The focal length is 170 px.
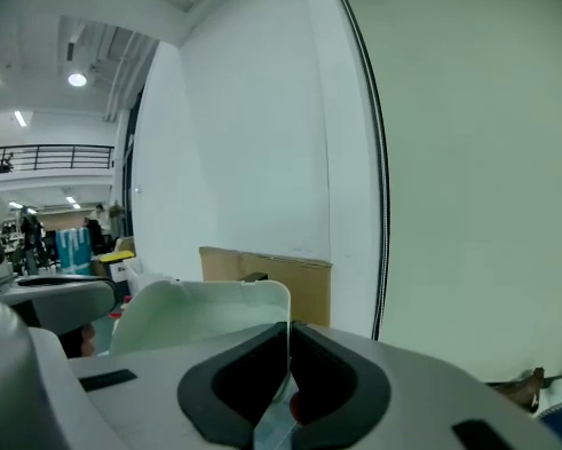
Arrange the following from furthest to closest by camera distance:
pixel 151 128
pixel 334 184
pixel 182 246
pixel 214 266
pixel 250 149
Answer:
pixel 151 128 > pixel 182 246 > pixel 214 266 > pixel 250 149 > pixel 334 184

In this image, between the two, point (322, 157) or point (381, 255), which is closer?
point (322, 157)

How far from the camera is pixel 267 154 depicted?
52.2 centimetres

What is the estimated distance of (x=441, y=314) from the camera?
0.384 meters

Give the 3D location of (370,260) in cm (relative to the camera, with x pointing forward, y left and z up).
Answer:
(33.3, -18.9, -7.5)

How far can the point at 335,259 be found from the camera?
378 mm

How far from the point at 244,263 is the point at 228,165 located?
37.3 centimetres

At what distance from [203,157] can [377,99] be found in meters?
0.748

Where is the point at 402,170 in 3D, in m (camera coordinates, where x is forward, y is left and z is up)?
(0.457, -0.377, 0.177)

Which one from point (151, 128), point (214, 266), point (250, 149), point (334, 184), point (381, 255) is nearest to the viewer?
point (334, 184)

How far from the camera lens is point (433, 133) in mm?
392

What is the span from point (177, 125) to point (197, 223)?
2.268ft

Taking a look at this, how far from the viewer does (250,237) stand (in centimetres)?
57.8

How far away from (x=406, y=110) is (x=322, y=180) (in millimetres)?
411

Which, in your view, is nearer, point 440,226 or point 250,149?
point 440,226

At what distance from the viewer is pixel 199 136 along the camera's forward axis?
2.503ft

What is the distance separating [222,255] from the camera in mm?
639

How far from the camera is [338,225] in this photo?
14.75 inches

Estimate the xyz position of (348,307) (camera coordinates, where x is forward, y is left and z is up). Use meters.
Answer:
(0.363, -0.158, -0.195)

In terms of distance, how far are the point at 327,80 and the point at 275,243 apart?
0.477m

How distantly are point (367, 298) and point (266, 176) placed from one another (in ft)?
1.433

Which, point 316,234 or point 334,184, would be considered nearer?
point 334,184

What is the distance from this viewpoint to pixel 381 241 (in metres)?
0.484
